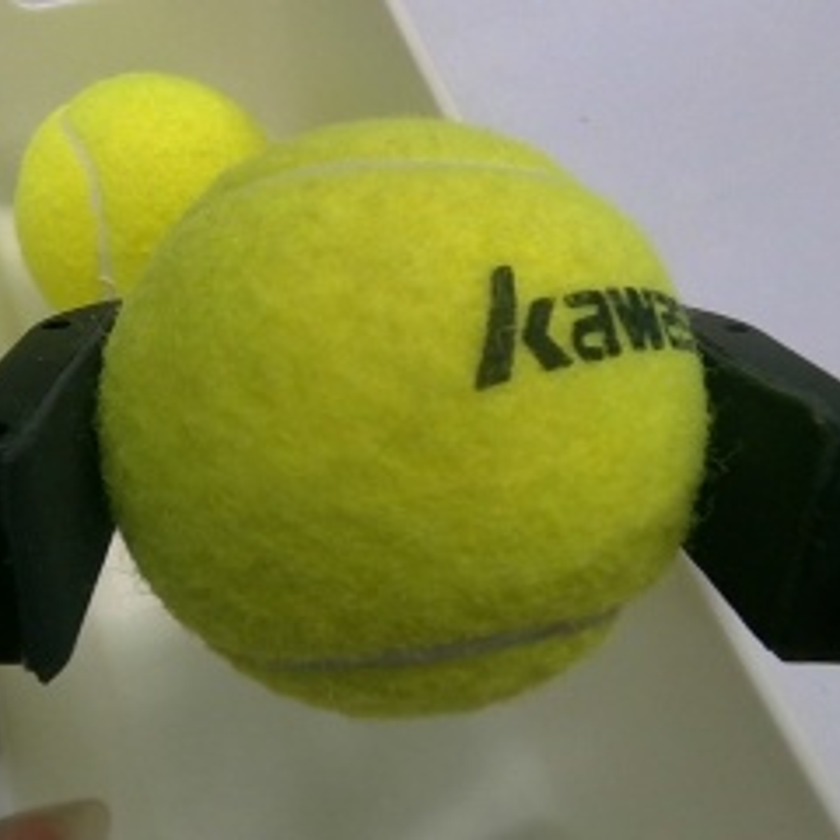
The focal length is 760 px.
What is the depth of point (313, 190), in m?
0.073
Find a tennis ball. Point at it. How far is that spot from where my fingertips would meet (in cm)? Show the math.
Where the fingertips would meet: at (369, 387), depth: about 10.8 cm
Tennis ball: at (127, 152), depth: about 15.6 cm
Ahead = object depth - fingertip depth = 15.6 - 10.8 = 4.8 cm
Right of the fingertips: about -4.8 cm
Down from the fingertips: about -5.1 cm
Total distance = sqrt(ahead^2 + right^2 + down^2) = sqrt(4.8^2 + (-4.8)^2 + (-5.1)^2) = 8.5 cm
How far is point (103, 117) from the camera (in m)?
0.158
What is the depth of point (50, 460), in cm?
7.9
